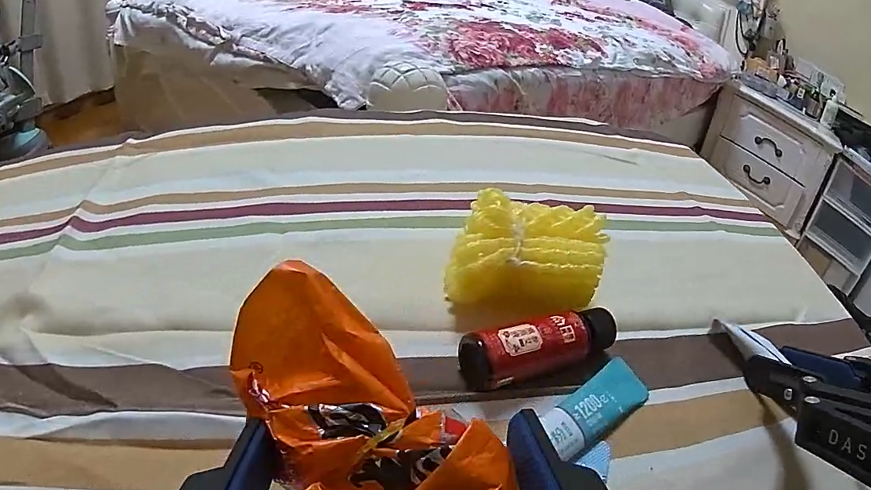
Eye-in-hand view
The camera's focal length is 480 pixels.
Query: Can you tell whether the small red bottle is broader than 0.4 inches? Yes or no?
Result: yes
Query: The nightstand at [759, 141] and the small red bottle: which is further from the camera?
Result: the nightstand
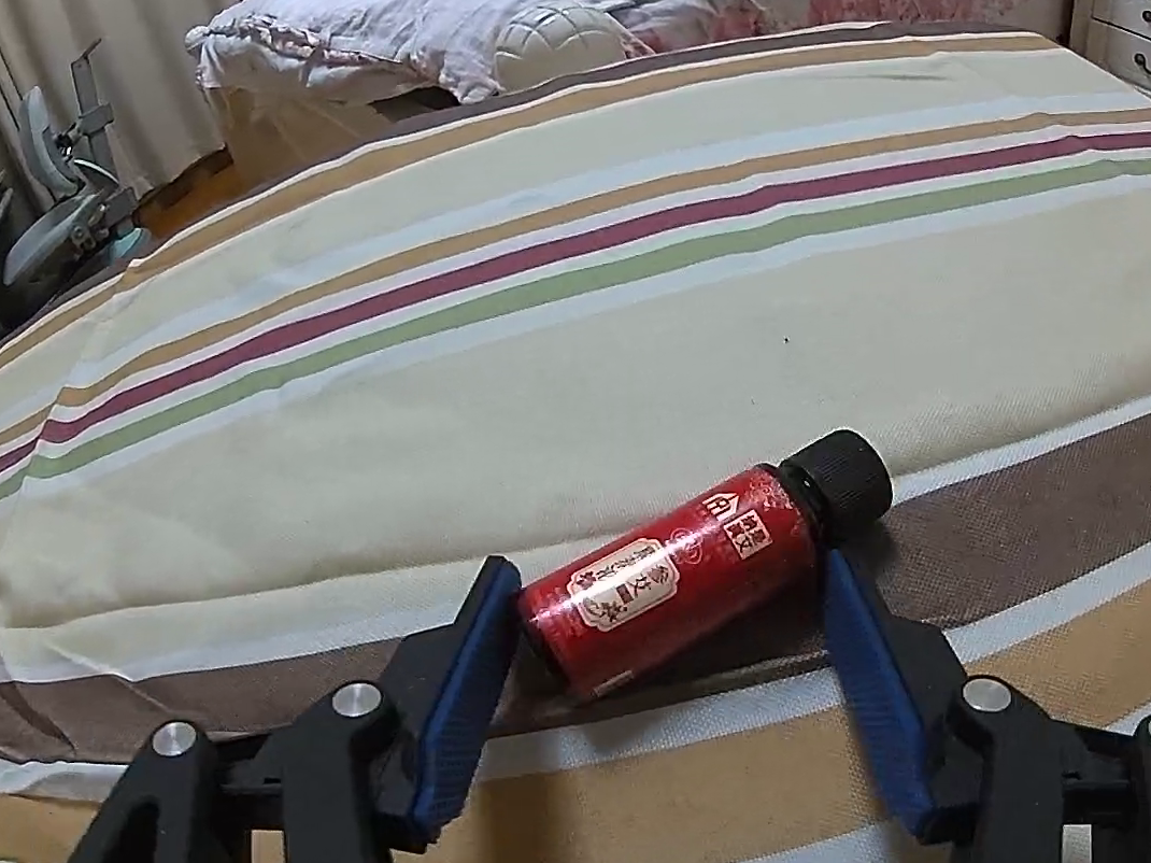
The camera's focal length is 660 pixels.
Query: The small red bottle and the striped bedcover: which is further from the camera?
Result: the striped bedcover
